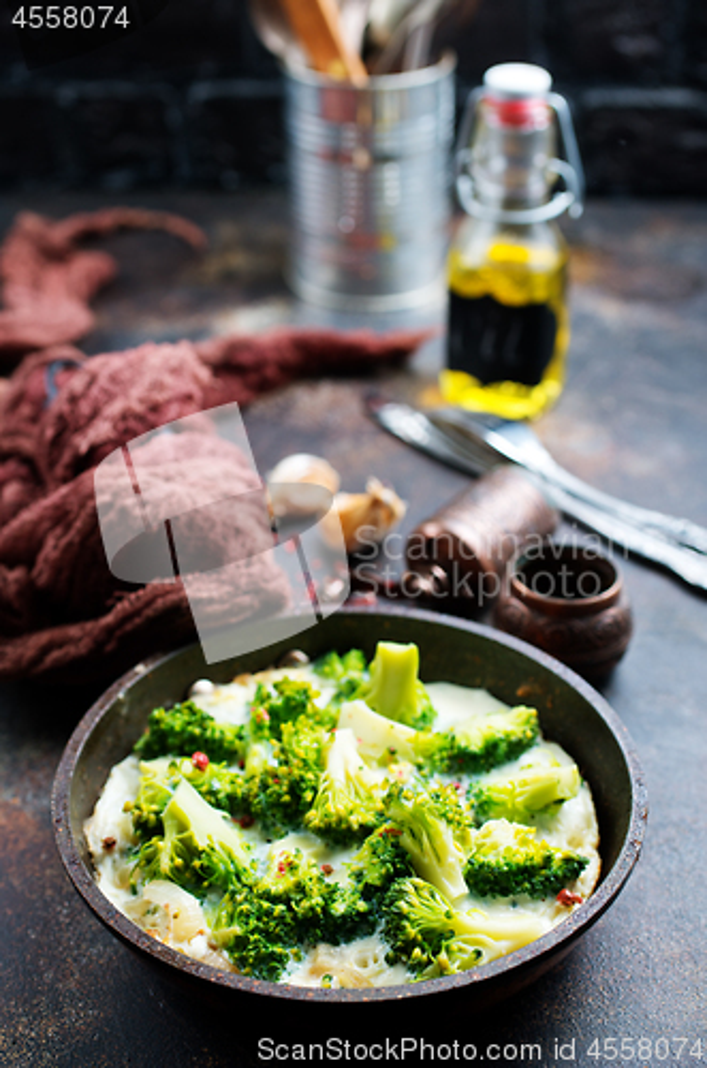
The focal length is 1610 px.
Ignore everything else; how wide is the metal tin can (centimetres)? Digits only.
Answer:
8.7
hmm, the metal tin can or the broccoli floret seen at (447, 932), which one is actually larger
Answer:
metal tin can
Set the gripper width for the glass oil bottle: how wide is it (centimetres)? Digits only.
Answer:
5.4
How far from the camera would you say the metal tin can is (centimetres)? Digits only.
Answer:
87.0
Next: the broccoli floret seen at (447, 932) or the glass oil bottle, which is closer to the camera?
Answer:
broccoli floret
